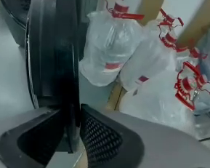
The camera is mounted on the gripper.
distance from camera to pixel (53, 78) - 3.4 inches.
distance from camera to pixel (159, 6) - 33.4 inches.
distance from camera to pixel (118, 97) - 35.0 inches.
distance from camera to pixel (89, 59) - 25.5 inches.
